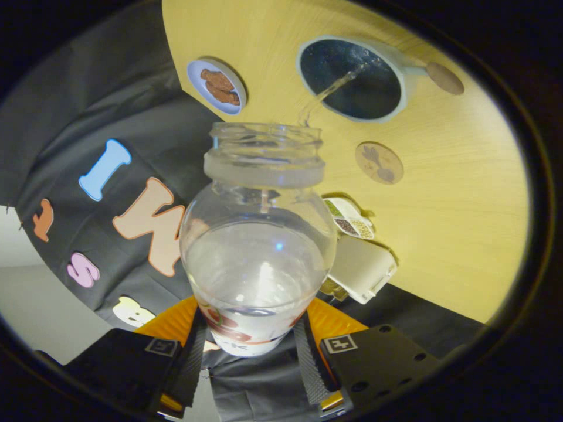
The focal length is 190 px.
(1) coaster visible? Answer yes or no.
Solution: Yes
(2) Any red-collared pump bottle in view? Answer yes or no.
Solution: No
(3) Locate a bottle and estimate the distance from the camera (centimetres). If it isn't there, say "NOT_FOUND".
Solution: (260, 252), 6.8 cm
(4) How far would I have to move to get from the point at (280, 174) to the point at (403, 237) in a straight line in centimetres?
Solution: 40.1
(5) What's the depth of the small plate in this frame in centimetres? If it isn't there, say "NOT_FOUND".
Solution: 32.5
